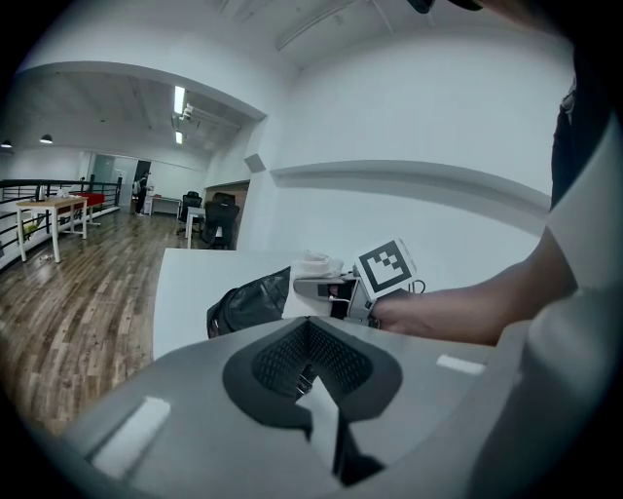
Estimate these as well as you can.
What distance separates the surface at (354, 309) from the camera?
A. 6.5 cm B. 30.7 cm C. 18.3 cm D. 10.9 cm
C
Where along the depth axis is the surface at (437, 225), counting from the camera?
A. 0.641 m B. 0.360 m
A
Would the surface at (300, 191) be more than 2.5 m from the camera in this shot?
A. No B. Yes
A
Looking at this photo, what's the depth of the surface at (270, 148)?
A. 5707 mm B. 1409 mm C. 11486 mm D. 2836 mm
B
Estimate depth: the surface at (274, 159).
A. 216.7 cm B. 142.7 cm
B
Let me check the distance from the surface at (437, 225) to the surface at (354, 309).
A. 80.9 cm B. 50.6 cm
A
